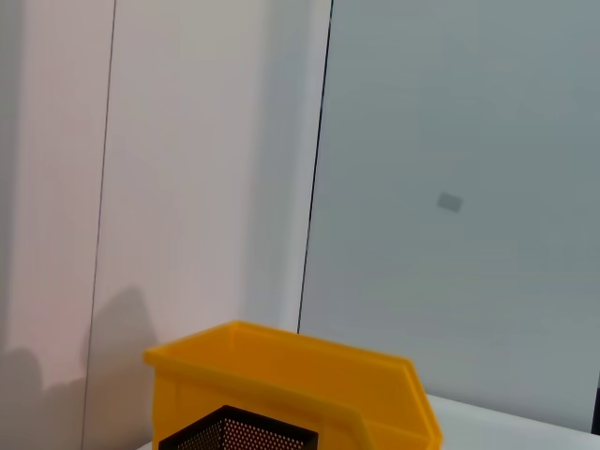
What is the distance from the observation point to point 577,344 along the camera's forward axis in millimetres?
710

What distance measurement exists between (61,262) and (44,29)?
0.581 ft

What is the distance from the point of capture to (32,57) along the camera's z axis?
1.355ft

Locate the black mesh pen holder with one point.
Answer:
(239, 433)

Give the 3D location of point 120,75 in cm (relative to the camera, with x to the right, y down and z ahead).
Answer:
(-14.7, -13.0, 49.1)

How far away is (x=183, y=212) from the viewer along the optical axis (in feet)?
1.93

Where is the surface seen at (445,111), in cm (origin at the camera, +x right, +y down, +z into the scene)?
(20.1, -15.4, 75.9)

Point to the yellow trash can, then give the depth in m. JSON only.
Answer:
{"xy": [291, 375], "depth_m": 0.533}

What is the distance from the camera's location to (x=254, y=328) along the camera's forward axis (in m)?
0.56

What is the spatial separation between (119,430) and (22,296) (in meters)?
0.18

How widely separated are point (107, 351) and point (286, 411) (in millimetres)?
201

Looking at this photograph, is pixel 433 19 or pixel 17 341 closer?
pixel 17 341

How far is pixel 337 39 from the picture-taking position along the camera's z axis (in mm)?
811

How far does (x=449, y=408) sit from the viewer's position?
726 mm

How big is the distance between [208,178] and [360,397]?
0.28 m

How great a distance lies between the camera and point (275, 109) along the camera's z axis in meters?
0.72

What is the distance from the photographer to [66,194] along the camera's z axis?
0.46 meters

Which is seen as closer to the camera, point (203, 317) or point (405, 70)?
point (203, 317)

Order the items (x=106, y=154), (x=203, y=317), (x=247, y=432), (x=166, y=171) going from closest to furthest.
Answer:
(x=247, y=432) < (x=106, y=154) < (x=166, y=171) < (x=203, y=317)
